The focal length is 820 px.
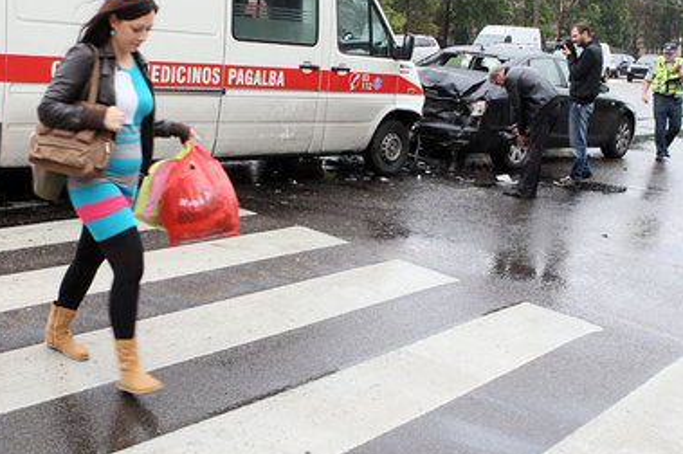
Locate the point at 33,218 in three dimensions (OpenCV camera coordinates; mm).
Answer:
(-2568, -68, 6714)

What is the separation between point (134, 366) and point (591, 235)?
5.49 meters

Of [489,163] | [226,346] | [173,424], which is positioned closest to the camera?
[173,424]

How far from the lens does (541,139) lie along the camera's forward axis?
380 inches

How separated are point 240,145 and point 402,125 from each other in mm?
2589

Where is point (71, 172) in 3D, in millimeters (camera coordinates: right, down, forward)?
(-1183, -241, 3523)

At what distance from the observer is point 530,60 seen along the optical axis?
11.7 metres

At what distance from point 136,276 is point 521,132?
7242 mm

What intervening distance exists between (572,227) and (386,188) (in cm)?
215

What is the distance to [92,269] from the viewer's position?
405cm

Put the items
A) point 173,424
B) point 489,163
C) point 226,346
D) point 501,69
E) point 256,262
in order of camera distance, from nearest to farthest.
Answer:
point 173,424 → point 226,346 → point 256,262 → point 501,69 → point 489,163

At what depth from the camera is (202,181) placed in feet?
12.9

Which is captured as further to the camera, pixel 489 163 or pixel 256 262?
pixel 489 163

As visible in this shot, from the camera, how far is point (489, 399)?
4.26 m

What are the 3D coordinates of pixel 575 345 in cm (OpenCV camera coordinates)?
(142, 71, 514)

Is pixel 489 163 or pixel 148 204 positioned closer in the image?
pixel 148 204

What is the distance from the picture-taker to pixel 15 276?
5315 millimetres

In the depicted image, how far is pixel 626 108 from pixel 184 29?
8.88 metres

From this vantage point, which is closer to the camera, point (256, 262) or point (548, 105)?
point (256, 262)

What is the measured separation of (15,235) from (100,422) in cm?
308

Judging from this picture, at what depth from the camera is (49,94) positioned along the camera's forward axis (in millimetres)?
3491

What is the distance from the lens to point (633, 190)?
10853 millimetres

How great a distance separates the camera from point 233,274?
5813 millimetres
